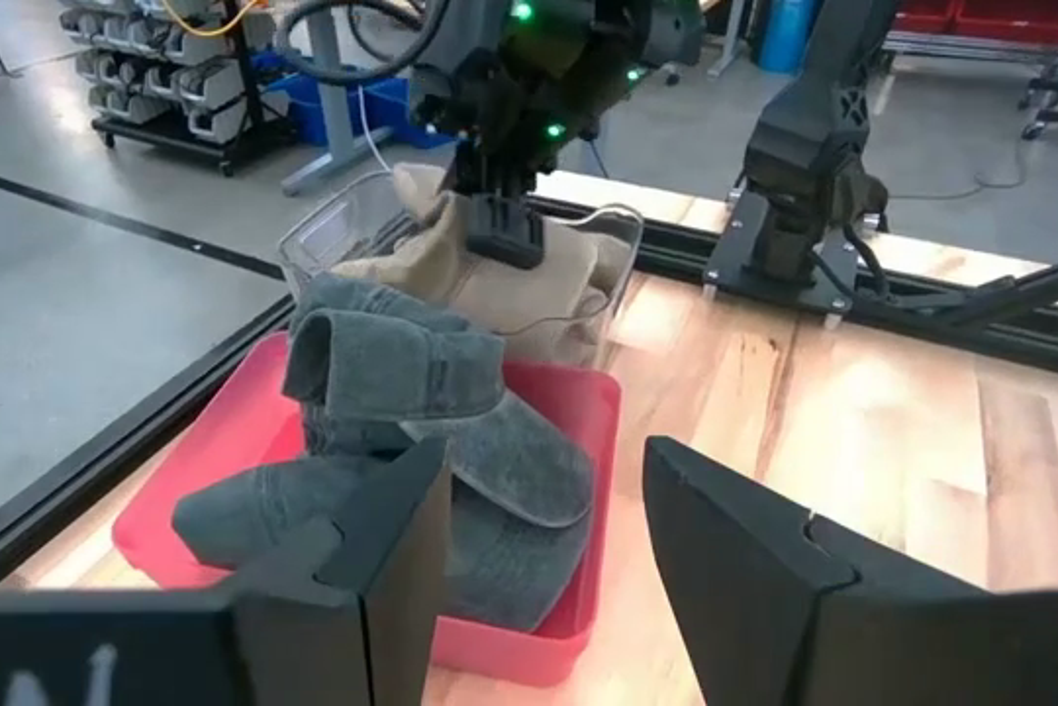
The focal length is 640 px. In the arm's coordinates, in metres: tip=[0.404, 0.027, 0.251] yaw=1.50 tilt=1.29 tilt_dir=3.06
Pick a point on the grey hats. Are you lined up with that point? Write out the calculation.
Grey hats: pixel (518, 459)
Spot straight below the gripper: below the picture
Offset right in the picture ≈ 0.004 m
Offset up in the picture ≈ 0.160 m
Picture right, in the arm's axes = (cos(yaw), sin(yaw)) = (cos(1.50), sin(1.50)) = (0.071, 0.997)
Picture up, in the arm's axes = (-sin(yaw), cos(yaw)) = (-0.997, 0.071)
Move = offset right * picture right + offset up * picture up = 0.004 * (0.071, 0.997) + 0.160 * (-0.997, 0.071) = (-0.159, 0.015) m
Target = tip + move = (0.404, 0.027) + (-0.159, 0.015) = (0.245, 0.042) m
Length of the move = sqrt((-0.159)^2 + 0.015^2) = 0.160 m
Lined up (within 0.02 m)? 0.160 >= 0.02, so no
